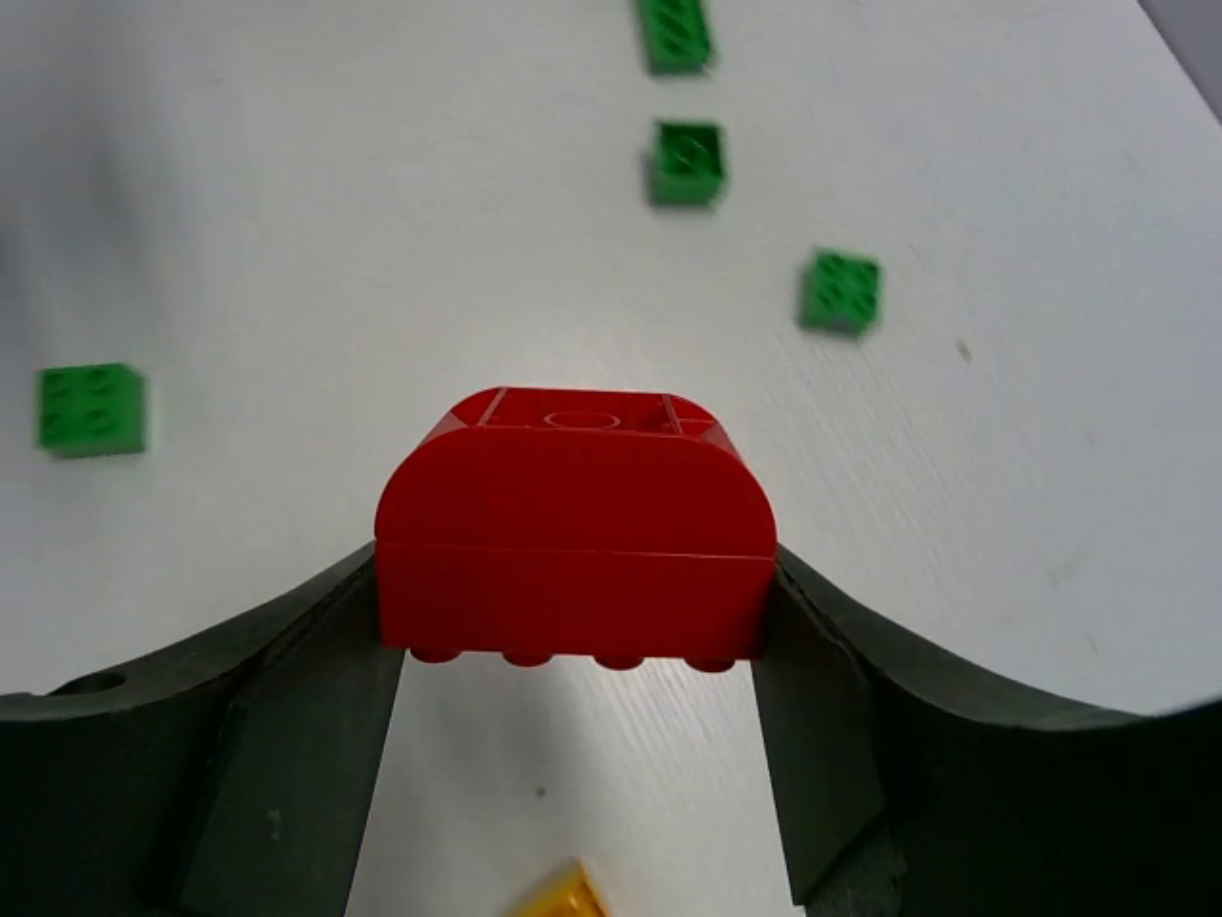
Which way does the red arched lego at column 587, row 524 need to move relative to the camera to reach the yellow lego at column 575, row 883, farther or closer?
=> farther
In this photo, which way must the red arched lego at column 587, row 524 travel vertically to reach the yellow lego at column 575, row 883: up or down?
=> down
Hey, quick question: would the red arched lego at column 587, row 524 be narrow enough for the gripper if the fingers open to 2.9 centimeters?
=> no
